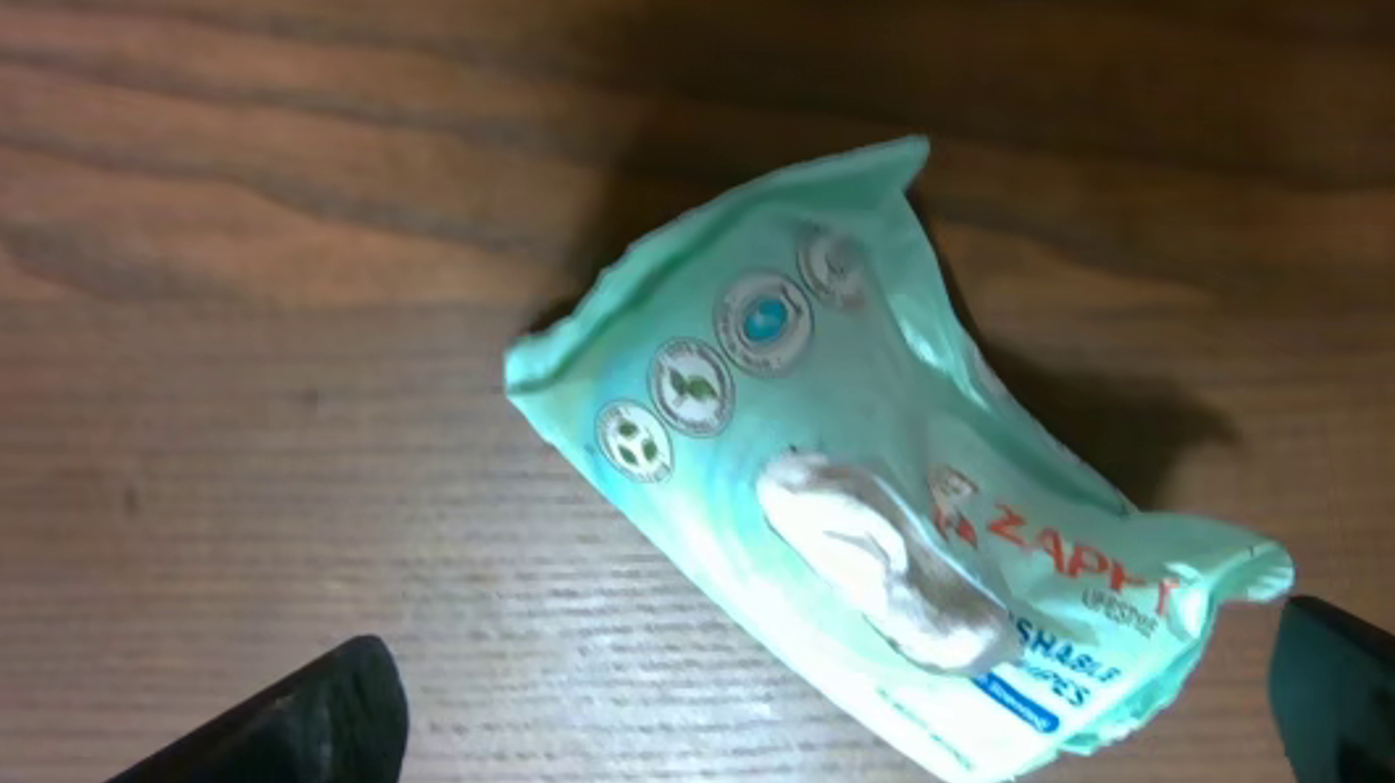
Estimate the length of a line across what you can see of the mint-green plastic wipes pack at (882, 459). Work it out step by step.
Real size ≈ 10.4 cm
Edges: (674, 221), (1124, 735)
Size in pixels = sqrt((1124 - 674)^2 + (735 - 221)^2) = 683 px
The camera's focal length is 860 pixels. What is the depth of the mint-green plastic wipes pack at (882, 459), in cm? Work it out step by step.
Depth = focal length * real size / size in pixels = 860 * 10.4 / 683 = 13.1 cm
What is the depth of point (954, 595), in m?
0.122
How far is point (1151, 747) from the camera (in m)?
0.171
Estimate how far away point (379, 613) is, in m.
0.158
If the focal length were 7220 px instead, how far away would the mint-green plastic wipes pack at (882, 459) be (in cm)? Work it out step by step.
Depth = focal length * real size / size in pixels = 7220 * 10.4 / 683 = 109.9 cm
